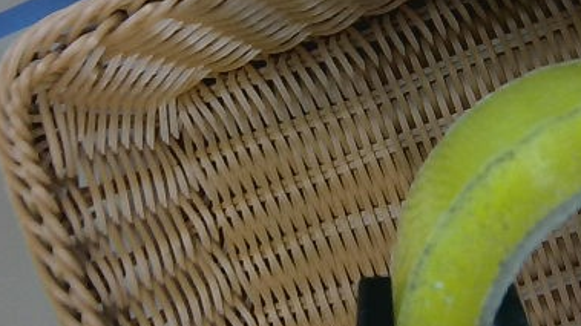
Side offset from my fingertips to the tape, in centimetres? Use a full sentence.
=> The lateral move that lines the hand up with the tape is 2.3 centimeters to the right.
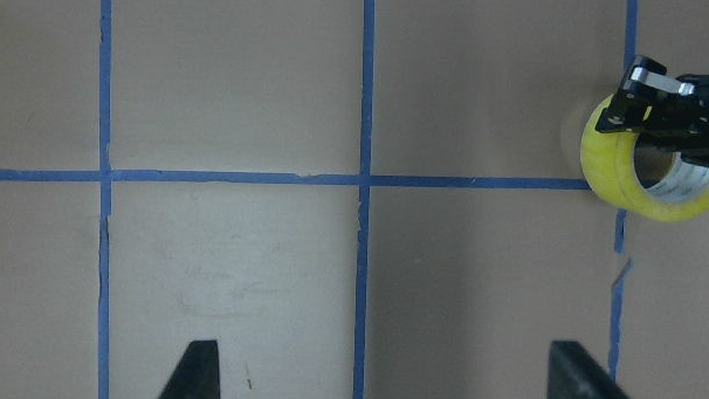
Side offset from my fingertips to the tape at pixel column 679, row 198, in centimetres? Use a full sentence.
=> The lateral move that lines the hand up with the tape at pixel column 679, row 198 is 27.0 centimeters to the right.
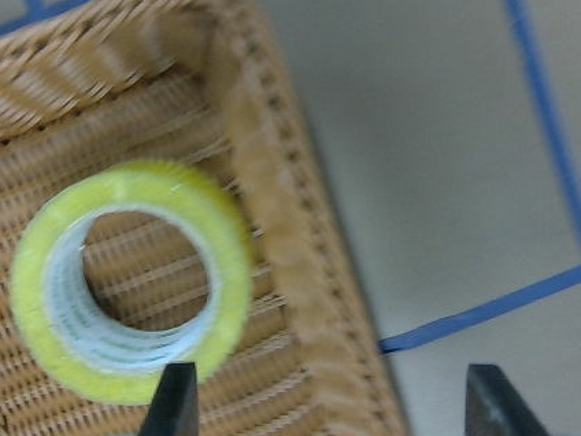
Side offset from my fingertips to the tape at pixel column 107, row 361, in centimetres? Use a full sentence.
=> The lateral move that lines the hand up with the tape is 10.1 centimeters to the left.
